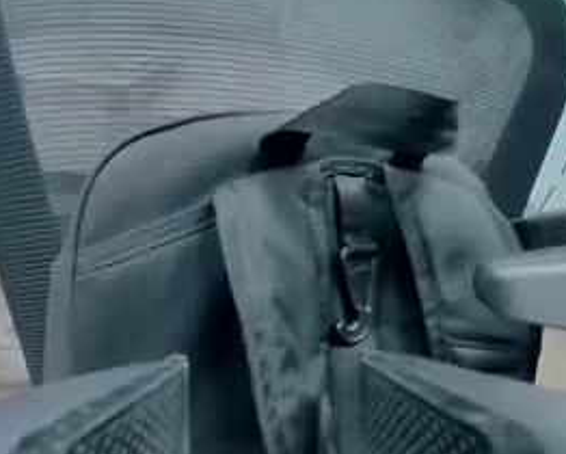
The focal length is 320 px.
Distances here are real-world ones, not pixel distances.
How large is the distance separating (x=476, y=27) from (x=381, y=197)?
0.206 metres

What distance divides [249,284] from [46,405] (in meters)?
0.082

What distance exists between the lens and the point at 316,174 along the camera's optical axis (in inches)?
6.06

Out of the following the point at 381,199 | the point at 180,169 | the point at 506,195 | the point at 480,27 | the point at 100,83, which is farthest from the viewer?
the point at 506,195

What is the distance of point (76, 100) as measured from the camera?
0.191 m

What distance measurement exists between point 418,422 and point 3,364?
47.25 inches

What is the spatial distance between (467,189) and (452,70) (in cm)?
13.6

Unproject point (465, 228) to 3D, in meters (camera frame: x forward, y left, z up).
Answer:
(0.167, -0.100, -0.002)

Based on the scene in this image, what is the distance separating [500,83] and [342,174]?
8.92 inches

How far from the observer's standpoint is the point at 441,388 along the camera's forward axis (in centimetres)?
8.2

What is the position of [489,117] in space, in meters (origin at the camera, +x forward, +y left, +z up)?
(0.272, -0.198, 0.100)

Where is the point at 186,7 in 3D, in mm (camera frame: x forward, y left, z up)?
(183, 64, 146)

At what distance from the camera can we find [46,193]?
19.7 centimetres

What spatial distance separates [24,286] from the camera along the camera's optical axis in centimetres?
18.7

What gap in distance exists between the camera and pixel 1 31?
146mm

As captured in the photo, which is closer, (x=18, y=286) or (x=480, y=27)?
(x=18, y=286)

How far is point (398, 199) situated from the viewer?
0.166 m

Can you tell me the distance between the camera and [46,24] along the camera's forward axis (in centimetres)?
15.9

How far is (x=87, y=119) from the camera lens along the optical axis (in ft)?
0.657

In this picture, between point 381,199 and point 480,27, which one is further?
point 480,27

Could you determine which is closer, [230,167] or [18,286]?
[230,167]

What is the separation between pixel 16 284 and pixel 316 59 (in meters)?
0.268

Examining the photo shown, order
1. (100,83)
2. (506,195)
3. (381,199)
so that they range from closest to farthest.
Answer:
(381,199)
(100,83)
(506,195)
